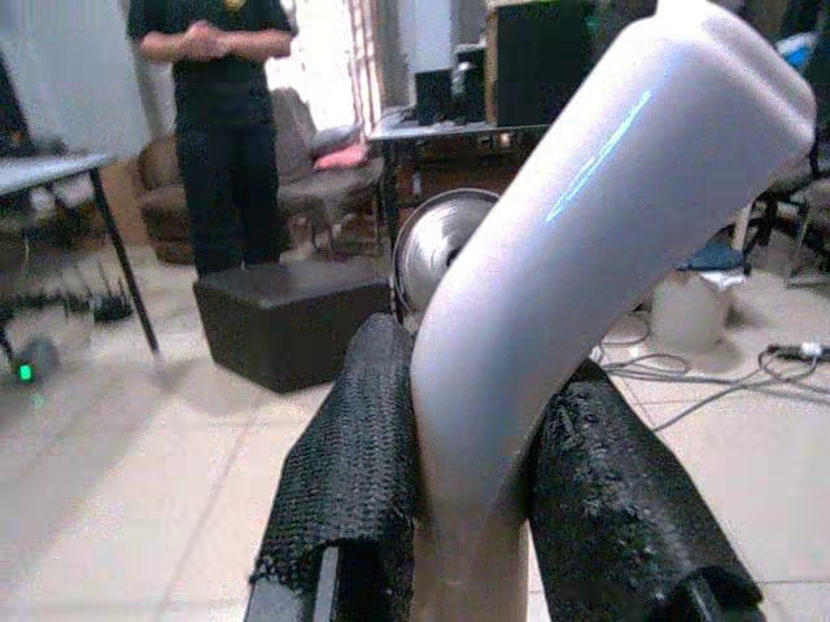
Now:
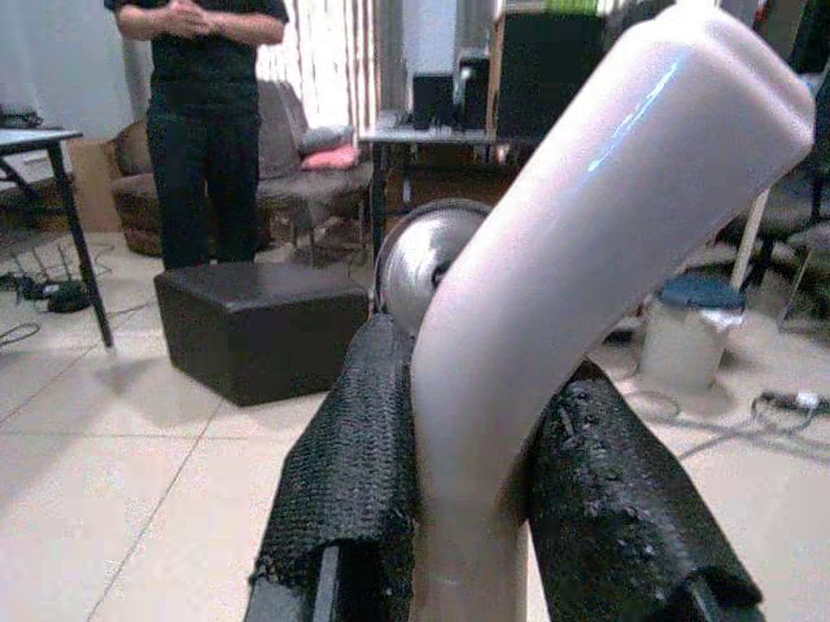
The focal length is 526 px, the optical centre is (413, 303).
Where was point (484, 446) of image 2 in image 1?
moved
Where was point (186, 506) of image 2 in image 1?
[244, 483]
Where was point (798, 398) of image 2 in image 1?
[802, 348]
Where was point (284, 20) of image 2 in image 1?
[293, 33]
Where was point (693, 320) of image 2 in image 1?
[697, 284]
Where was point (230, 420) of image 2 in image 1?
[274, 407]
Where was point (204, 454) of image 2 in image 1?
[253, 439]
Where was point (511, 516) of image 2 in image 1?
on the gripper
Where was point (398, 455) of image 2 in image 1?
on the gripper
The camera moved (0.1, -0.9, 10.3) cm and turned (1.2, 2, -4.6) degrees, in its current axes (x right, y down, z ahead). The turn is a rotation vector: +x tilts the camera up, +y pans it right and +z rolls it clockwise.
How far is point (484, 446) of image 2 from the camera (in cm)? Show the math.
Same point in image 1: it moved, so can't triangulate
Depth by eye ≈ 7.0 cm
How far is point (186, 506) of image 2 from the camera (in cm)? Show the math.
Same point in image 1: (244, 483)
Lens distortion: small
Corrected for the turn = (244, 483) rotated by (-1.2, -2, 4.6) degrees = (208, 483)
Parallax in y = 483 − 506 = -23 px
Pixels from centre = 483 − 303 = 180 px
Depth = (focal length × move down − pixels from centre × move ahead) ÷ parallax = (526 × (-0.9) − 180 × 10.3) ÷ (-23) = (-473.4 − 1854) ÷ (-23) = -2327.4 ÷ (-23) = 101.2 cm
